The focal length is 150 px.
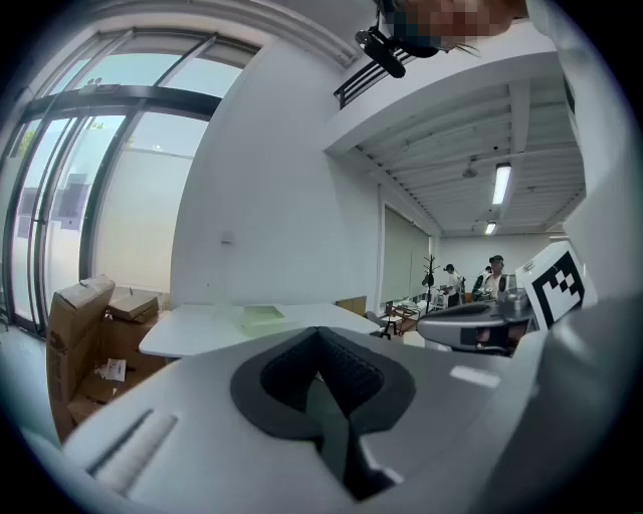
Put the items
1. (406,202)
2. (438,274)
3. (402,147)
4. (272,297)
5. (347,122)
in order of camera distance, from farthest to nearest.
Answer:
1. (438,274)
2. (406,202)
3. (402,147)
4. (347,122)
5. (272,297)

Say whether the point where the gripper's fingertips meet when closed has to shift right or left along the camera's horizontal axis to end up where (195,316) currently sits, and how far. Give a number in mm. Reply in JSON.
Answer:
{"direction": "left", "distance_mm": 698}

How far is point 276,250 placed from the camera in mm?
1243

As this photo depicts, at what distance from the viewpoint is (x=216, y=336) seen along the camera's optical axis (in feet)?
1.766

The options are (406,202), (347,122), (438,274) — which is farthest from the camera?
(438,274)

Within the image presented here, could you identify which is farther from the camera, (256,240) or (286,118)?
(286,118)

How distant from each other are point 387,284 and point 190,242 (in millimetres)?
2860

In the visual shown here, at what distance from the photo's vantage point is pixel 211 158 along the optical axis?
0.925 meters

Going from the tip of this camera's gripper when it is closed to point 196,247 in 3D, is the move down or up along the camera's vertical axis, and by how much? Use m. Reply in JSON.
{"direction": "up", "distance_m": 0.094}

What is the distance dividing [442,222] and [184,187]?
5.723 m

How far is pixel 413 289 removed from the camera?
346.3 cm

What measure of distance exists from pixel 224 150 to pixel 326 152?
114.2 centimetres

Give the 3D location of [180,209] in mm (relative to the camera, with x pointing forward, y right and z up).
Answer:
(807, -948, 304)

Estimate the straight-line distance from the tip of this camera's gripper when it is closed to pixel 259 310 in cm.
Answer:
93.8

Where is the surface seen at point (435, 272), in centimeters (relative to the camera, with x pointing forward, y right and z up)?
(418.3, 383.1, -62.9)

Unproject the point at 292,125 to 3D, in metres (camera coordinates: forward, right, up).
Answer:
(1.354, -0.273, 1.397)

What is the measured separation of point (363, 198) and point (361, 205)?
13.4 cm

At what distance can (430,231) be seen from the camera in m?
4.124

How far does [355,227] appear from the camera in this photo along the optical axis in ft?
6.097

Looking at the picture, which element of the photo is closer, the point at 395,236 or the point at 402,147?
the point at 402,147

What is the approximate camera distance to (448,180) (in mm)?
2027

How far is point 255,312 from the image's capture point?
2.912 feet

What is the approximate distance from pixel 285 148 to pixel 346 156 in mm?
863

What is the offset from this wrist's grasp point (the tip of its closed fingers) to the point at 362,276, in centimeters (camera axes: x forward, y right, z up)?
(178.6, 56.4, -24.8)

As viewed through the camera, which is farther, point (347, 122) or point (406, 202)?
point (406, 202)

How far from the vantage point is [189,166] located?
37.35 inches

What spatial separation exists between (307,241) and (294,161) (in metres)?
0.826
